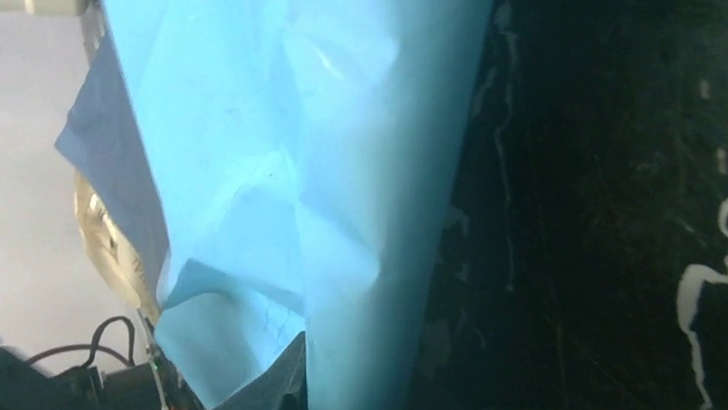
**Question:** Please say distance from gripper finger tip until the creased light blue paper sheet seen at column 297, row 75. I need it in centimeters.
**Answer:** around 8.8 cm

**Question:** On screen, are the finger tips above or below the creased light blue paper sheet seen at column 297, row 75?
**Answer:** below

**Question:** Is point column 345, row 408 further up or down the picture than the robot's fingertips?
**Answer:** down

